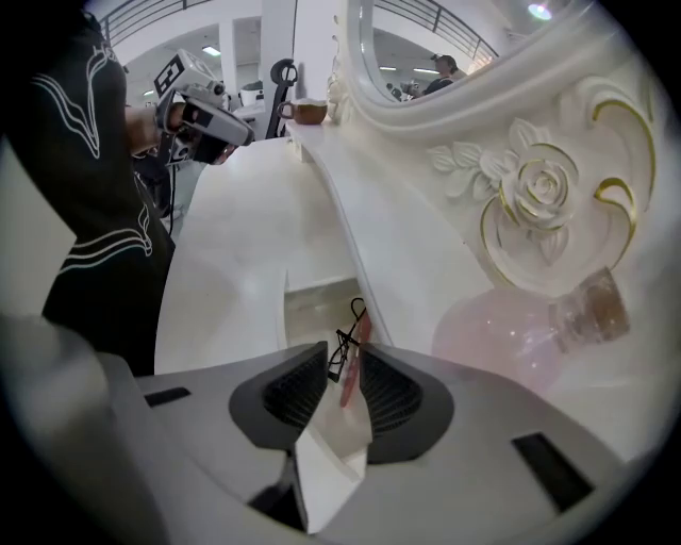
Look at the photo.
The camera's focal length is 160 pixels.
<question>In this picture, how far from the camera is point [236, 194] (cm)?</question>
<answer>It's 30.9 centimeters away.</answer>
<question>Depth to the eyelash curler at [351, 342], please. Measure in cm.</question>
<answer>It's roughly 17.7 centimeters from the lens.</answer>
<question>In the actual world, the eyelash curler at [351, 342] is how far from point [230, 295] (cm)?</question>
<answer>Around 17.3 centimeters, point to point.</answer>
